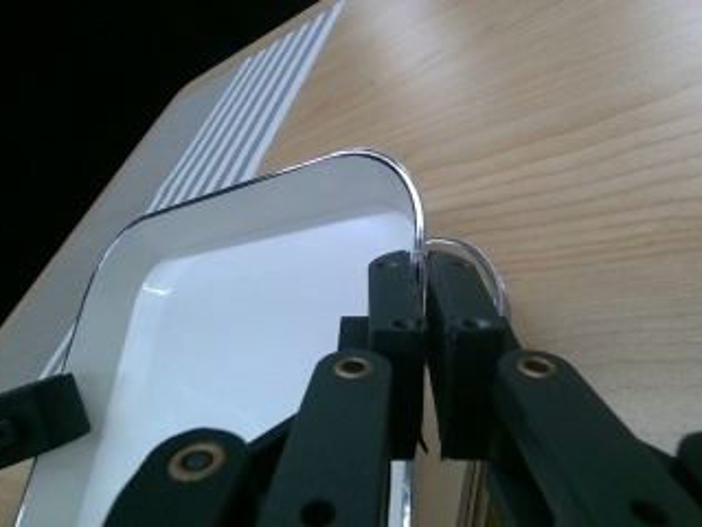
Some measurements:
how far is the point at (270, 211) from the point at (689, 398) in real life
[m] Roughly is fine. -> 0.14 m
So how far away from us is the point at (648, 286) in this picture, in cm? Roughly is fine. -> 13 cm
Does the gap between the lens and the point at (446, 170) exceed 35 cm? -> No
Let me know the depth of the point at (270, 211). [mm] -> 175 mm
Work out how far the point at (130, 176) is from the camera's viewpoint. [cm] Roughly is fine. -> 55 cm
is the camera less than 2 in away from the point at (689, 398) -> No
